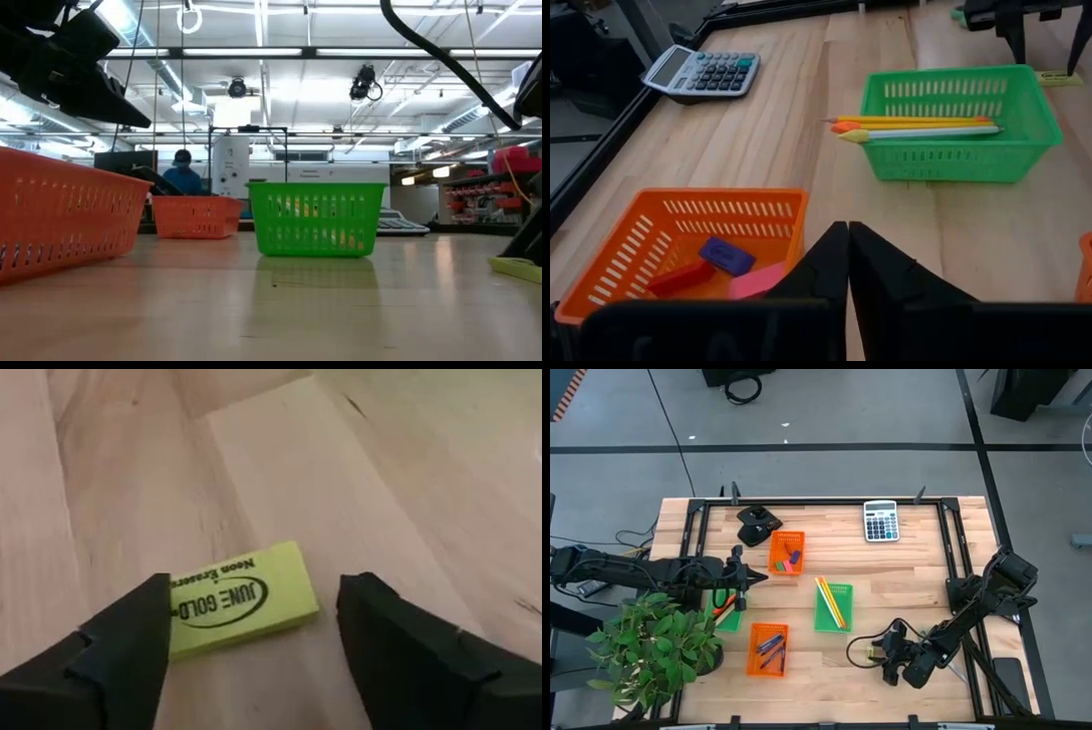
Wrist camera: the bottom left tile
Q: lateral offset of the yellow eraser at pixel (x=242, y=601) from the end effector's fingertips.
=> left by 0.5 cm
Give the depth of the yellow eraser at pixel (x=242, y=601) relative to the camera.
=> 11.2 cm
